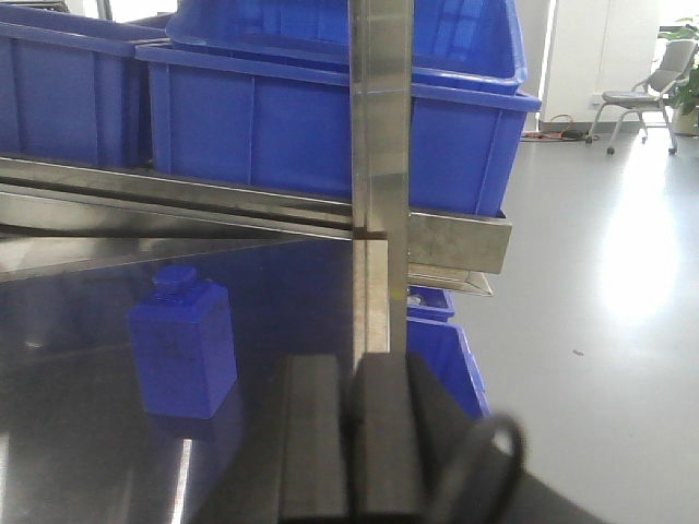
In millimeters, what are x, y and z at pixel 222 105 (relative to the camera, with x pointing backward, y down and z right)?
(-644, -164, -151)

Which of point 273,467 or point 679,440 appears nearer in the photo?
point 273,467

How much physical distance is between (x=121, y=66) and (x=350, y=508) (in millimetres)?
689

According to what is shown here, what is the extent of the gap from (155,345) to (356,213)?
1.093 ft

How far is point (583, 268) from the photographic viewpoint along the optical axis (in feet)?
6.85

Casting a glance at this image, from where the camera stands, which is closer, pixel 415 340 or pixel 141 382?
pixel 141 382

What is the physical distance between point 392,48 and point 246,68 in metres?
0.18

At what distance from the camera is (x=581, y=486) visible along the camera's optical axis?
116.7cm

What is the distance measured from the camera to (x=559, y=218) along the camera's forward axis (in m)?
2.57

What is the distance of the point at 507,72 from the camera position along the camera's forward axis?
2.221 feet

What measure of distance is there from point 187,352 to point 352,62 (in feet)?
1.17

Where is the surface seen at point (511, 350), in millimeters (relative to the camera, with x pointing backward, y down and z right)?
(-1614, 323, 483)

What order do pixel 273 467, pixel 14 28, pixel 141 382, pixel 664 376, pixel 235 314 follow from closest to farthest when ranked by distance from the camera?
pixel 273 467, pixel 141 382, pixel 235 314, pixel 14 28, pixel 664 376

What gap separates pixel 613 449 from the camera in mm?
1241

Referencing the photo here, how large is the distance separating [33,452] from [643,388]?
1505 millimetres

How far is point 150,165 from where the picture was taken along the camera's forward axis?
0.73 m

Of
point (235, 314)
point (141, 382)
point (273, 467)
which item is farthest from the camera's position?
point (235, 314)

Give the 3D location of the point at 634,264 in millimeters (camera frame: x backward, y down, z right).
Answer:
(-2098, 85, 1097)

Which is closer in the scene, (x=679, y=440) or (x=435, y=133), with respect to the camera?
(x=435, y=133)

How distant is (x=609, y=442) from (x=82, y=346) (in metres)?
1.24

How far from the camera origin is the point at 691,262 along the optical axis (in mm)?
2095

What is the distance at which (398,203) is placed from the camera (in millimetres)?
600

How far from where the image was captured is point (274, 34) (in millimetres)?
915
